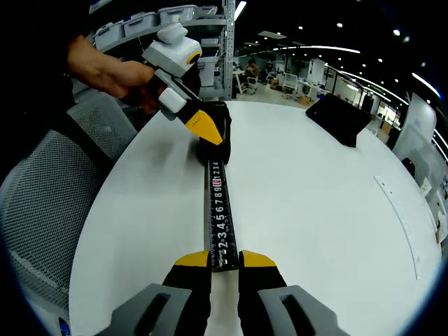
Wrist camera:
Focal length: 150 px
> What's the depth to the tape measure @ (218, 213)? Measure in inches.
Roughly 5.5 inches.
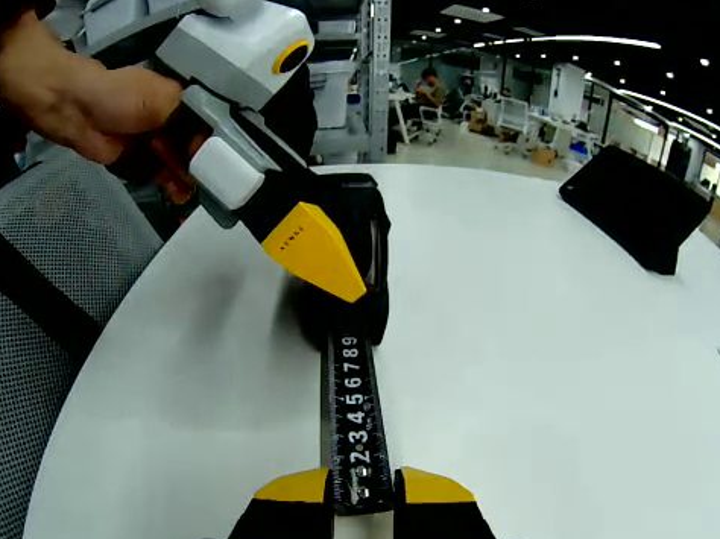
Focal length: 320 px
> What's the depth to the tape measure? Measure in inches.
Roughly 5.5 inches.
